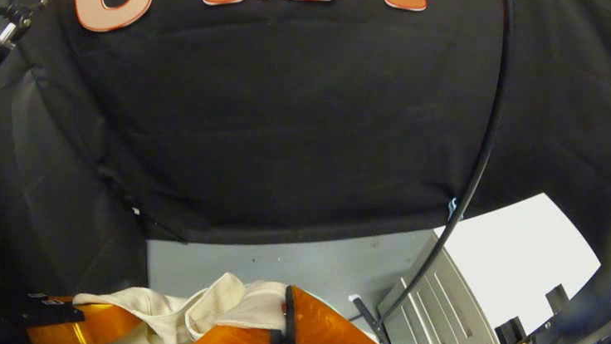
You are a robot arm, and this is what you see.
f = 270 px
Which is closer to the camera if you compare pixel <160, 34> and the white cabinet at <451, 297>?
the white cabinet at <451, 297>
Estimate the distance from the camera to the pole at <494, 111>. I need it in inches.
approximately 11.9 in
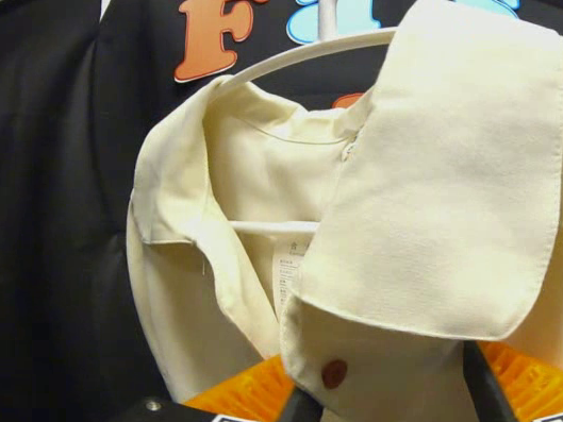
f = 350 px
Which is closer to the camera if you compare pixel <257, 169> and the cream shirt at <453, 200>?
the cream shirt at <453, 200>
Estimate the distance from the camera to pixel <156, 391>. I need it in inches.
approximately 37.4 in
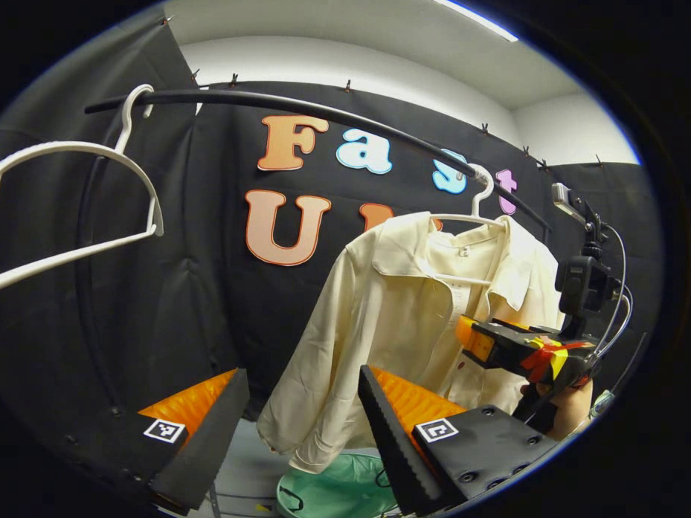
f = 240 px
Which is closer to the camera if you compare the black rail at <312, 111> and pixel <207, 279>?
the black rail at <312, 111>
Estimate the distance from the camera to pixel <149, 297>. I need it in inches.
approximately 22.9 in
